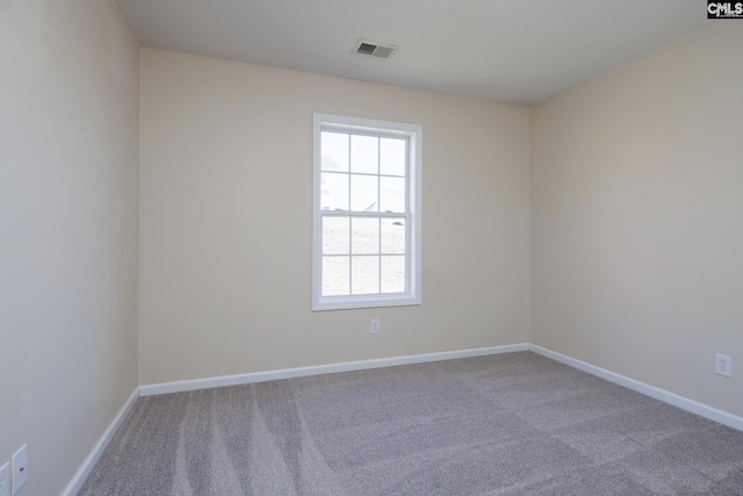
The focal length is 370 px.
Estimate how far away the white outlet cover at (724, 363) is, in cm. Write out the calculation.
Opposite edges: (723, 354), (723, 376)
Real size: about 13.6 cm
Size in pixels = 376 - 354 = 22 px
Distance = focal length * real size / size in pixels = 370 * 13.6 / 22 = 228.7 cm
